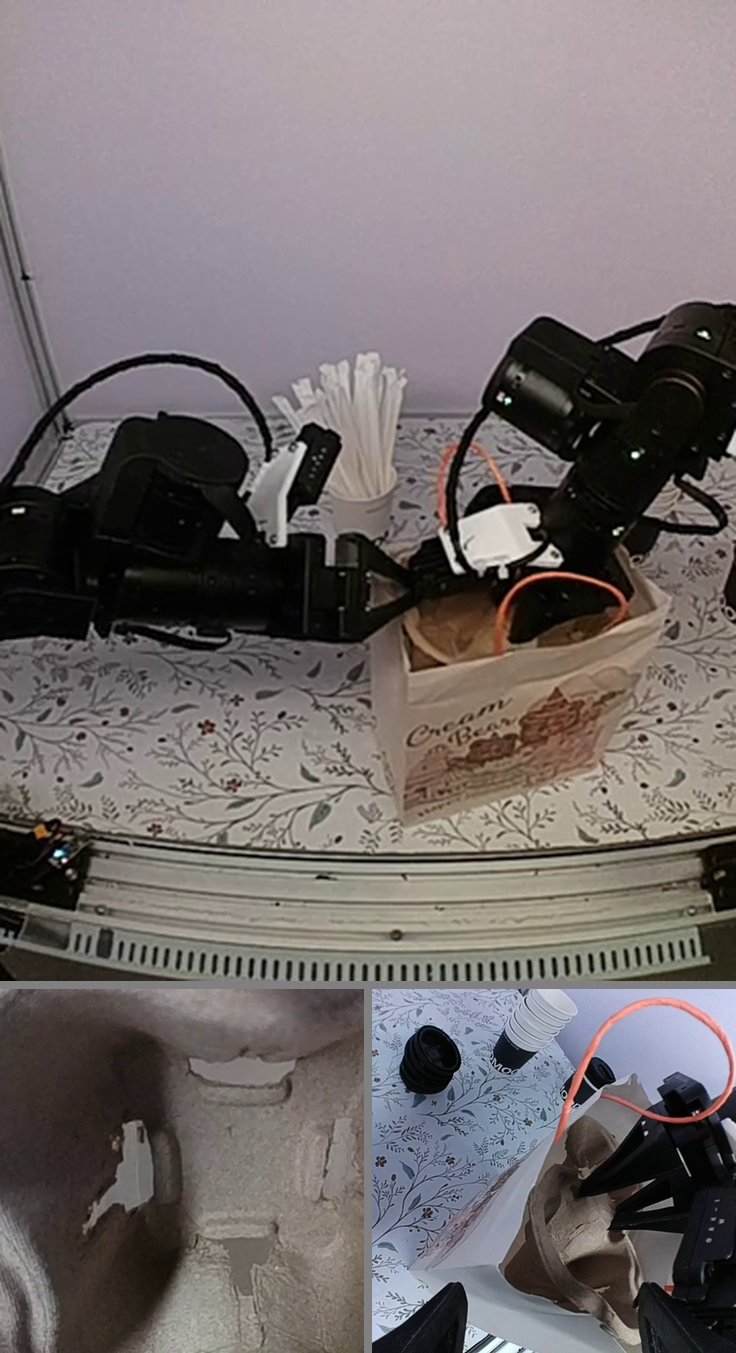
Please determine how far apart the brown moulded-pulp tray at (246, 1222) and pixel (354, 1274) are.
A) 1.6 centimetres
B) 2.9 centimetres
B
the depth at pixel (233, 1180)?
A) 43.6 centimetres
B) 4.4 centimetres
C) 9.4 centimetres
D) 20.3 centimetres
C
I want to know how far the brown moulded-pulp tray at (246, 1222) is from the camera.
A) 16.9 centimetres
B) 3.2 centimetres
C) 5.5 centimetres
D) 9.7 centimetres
D
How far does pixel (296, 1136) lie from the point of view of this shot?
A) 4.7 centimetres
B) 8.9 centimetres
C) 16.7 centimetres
B
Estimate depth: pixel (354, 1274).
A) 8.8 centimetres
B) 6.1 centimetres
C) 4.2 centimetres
A
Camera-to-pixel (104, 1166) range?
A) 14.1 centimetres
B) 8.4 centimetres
B
